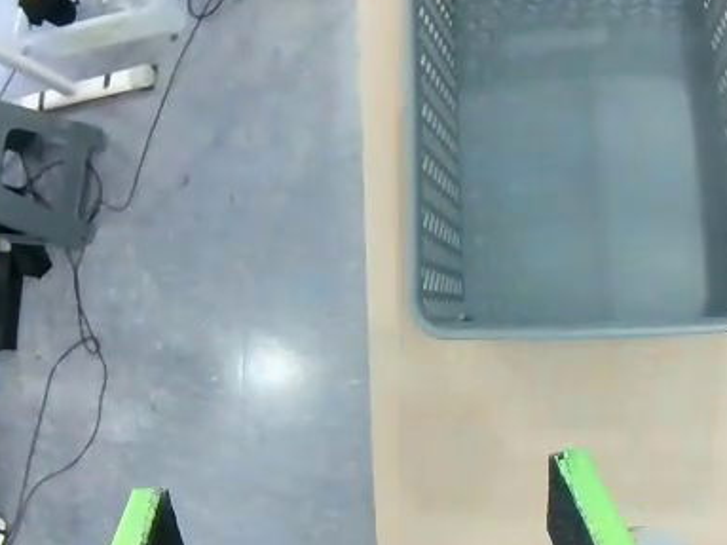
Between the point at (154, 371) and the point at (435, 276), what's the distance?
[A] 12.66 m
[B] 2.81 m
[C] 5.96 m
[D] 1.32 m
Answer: D
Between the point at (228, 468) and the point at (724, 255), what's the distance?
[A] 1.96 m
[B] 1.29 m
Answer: B
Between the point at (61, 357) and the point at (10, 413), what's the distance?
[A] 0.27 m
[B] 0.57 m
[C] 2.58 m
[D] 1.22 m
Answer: A
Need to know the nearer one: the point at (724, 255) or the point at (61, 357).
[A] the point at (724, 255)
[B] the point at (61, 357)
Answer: A
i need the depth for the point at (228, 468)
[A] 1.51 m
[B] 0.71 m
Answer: A
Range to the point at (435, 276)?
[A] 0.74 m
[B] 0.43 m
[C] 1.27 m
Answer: B
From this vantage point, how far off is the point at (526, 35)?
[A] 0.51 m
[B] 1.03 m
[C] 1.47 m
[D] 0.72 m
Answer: A
